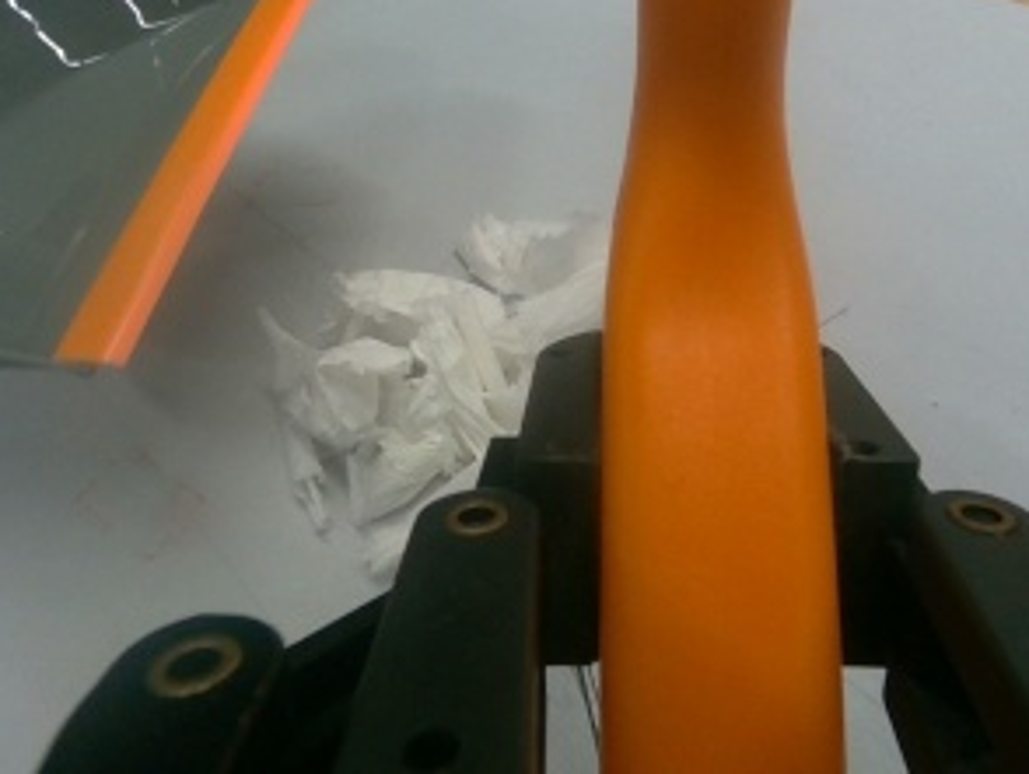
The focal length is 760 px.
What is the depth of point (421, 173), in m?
0.329
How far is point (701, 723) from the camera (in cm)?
6.6
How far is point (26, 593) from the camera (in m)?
0.231
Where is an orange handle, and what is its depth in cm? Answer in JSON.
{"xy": [722, 702], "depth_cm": 6.6}
